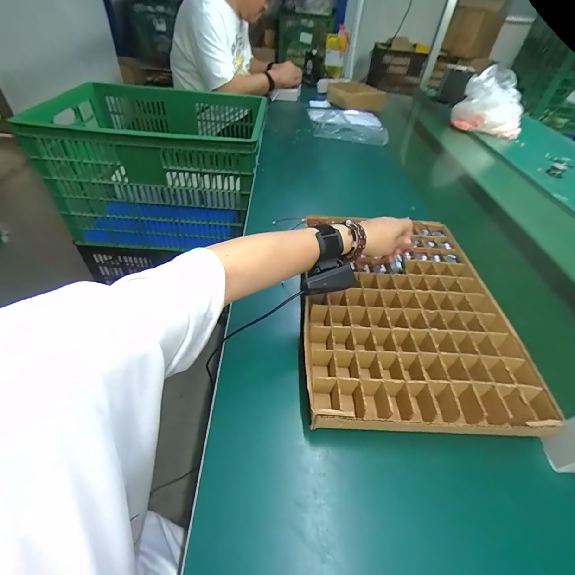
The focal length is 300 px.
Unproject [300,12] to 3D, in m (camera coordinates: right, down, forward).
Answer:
(0.075, -1.569, 1.725)

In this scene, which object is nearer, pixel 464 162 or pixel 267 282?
pixel 267 282

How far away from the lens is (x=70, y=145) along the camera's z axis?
2.908ft

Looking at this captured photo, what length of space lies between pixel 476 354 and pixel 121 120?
1307 millimetres

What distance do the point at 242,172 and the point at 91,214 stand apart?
559 mm

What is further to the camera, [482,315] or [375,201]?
[375,201]

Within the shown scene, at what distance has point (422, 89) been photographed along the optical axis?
1479 mm

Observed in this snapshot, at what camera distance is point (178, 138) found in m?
0.828

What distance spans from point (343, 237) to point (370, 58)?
2.432 m

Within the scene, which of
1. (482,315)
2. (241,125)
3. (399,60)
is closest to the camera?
(482,315)

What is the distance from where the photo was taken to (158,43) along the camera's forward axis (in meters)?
2.047

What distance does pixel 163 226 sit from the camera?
102.0 cm

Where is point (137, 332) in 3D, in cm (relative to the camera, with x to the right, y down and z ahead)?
(-11.2, 3.4, 22.5)

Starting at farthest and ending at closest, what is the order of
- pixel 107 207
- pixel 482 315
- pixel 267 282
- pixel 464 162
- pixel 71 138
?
pixel 464 162 > pixel 107 207 > pixel 71 138 > pixel 482 315 > pixel 267 282

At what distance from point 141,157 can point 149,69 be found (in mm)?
1184

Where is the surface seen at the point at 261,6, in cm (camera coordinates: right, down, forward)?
(-9.0, -96.2, 103.3)

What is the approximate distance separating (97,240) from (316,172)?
0.824 m

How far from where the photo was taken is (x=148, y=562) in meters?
0.363

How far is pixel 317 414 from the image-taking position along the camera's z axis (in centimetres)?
33.8

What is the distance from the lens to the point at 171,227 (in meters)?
1.027

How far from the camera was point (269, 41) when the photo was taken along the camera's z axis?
191.0 cm

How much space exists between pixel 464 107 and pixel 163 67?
1.604 m

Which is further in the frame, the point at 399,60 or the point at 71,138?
the point at 399,60
